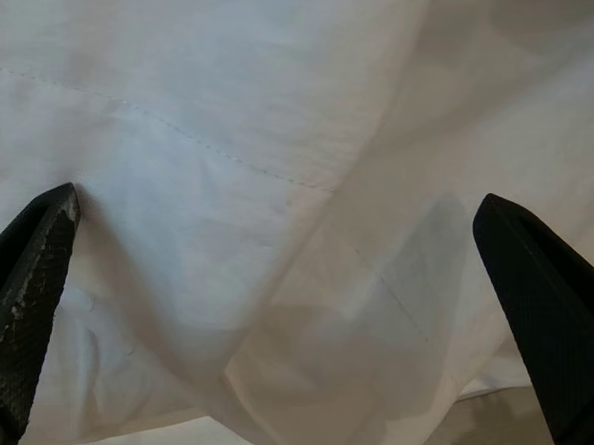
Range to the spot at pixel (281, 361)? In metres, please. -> around 0.131 metres
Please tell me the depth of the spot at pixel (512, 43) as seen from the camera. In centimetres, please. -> around 14.3 centimetres
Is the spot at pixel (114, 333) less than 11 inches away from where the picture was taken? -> yes
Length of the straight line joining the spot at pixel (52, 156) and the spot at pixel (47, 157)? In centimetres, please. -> around 0.1 centimetres
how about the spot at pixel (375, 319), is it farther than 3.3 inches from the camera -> yes
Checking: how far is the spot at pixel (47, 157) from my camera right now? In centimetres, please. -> around 11.2 centimetres
